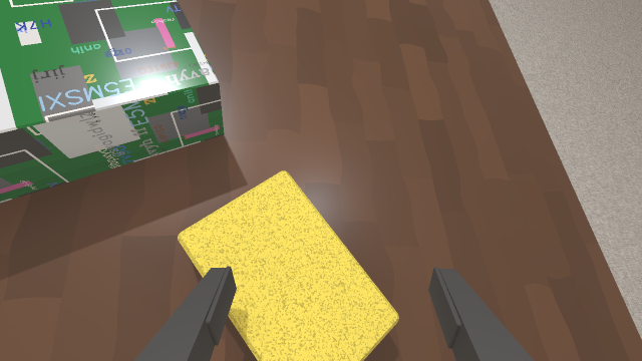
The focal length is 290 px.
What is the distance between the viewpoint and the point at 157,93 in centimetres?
15.7

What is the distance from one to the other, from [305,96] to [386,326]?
187 mm

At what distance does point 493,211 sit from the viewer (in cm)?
25.6

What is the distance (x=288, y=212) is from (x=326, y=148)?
0.080 metres

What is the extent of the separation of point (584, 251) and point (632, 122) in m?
1.991

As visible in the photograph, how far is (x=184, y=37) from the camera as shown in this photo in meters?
0.176

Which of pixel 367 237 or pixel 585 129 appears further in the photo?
pixel 585 129

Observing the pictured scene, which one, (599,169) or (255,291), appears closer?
(255,291)

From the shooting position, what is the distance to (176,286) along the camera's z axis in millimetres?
175

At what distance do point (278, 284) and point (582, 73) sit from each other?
7.277 ft

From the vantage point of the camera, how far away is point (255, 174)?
0.215m

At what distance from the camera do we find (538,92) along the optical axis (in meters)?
1.477

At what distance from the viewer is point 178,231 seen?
187mm

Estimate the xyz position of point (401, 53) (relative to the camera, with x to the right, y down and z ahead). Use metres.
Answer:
(0.086, -0.135, 0.310)

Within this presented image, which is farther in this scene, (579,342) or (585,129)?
(585,129)

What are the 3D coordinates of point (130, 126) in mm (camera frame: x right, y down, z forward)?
(-109, -31, 167)

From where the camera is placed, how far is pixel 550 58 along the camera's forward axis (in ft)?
5.354
